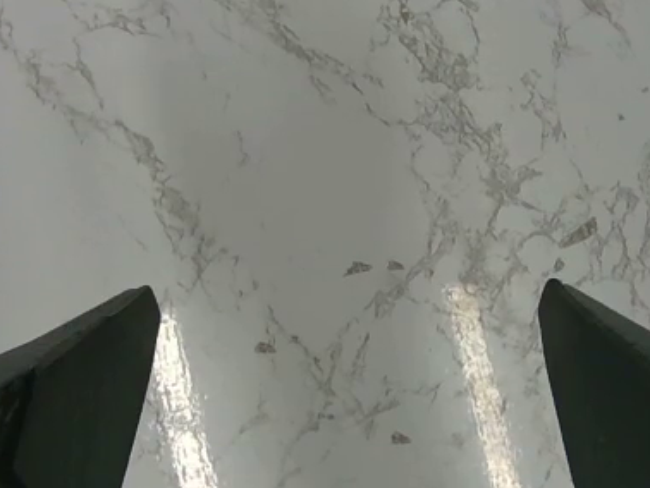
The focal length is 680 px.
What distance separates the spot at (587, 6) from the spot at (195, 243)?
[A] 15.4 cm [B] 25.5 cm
B
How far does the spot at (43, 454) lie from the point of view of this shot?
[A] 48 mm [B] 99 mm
B
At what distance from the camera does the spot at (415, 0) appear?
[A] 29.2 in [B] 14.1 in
B
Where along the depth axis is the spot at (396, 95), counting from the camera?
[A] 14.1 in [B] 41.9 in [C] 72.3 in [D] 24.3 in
A
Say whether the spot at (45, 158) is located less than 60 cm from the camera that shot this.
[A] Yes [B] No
A
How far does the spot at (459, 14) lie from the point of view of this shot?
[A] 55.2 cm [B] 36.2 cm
B
